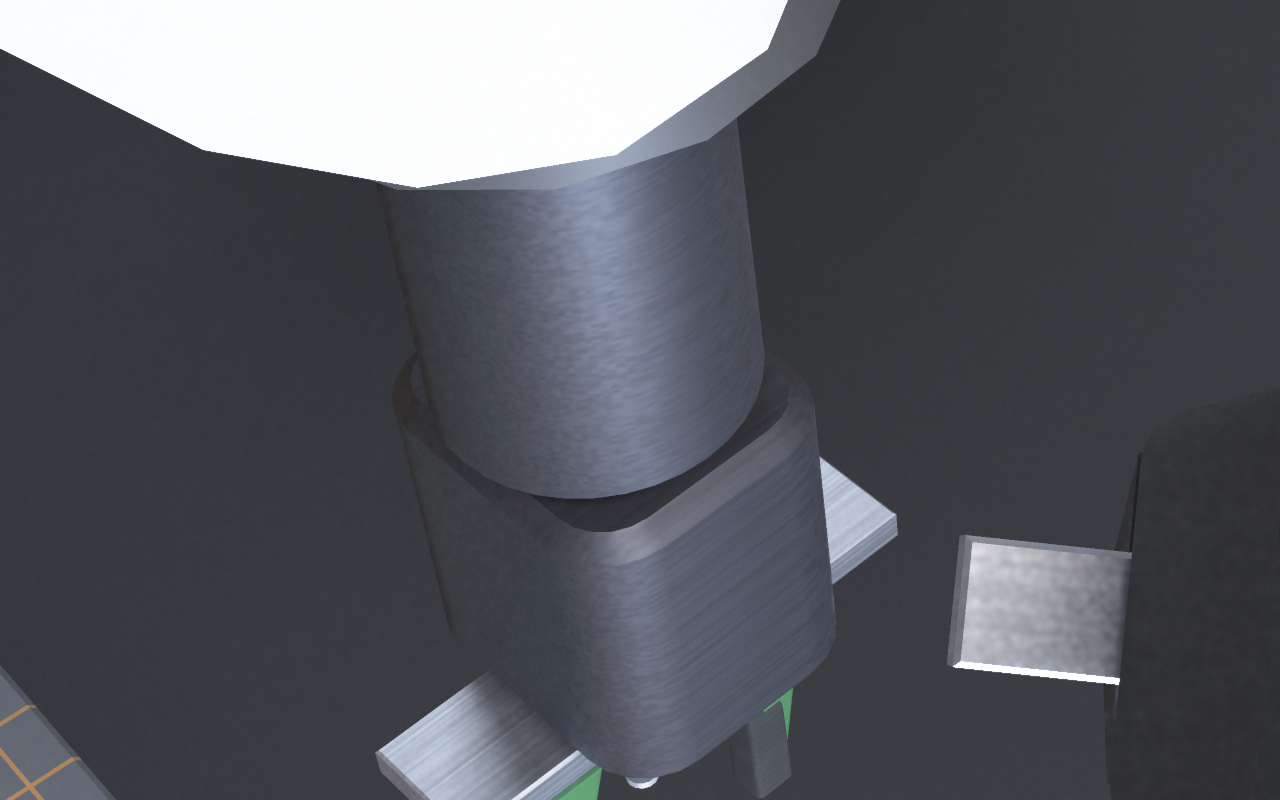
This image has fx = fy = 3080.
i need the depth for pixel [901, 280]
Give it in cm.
210.6 cm
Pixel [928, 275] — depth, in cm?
211.0 cm
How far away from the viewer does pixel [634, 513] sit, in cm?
41.1 cm
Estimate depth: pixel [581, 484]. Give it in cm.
40.8 cm
